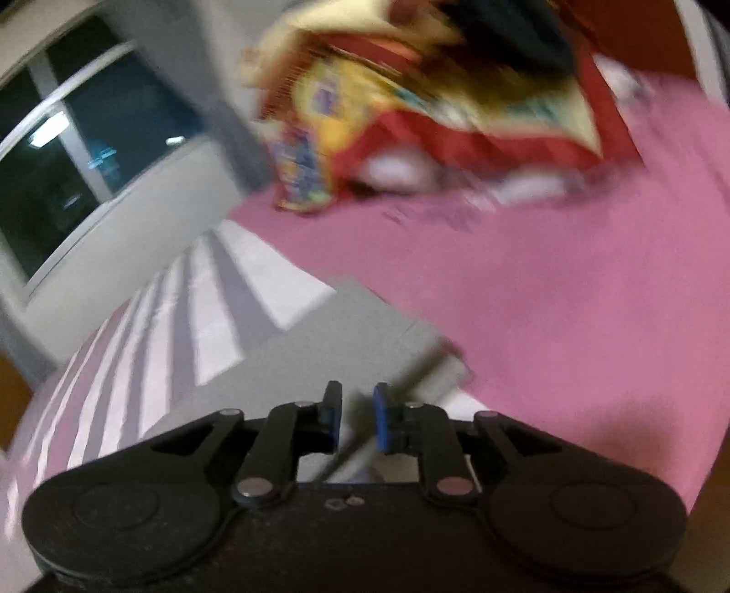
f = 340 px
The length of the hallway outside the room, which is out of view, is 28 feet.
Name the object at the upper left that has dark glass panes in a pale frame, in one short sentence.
It is a window.

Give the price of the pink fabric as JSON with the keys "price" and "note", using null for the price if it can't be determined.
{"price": null, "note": "The price can't be told from the photo."}

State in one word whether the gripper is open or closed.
Open

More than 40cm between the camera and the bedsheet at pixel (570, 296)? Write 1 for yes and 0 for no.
0

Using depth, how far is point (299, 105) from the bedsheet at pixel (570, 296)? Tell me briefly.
Roughly 53.5cm in a straight line.

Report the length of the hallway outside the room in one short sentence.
The hallway outside the room is 28 feet long.

